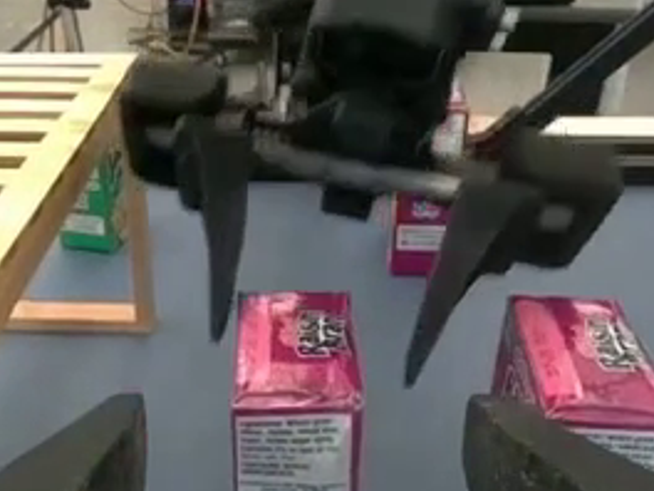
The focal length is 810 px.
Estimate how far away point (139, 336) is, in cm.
50.0
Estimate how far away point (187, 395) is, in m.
0.45
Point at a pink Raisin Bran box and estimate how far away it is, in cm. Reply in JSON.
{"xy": [296, 363], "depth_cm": 26.3}
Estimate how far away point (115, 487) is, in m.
0.09
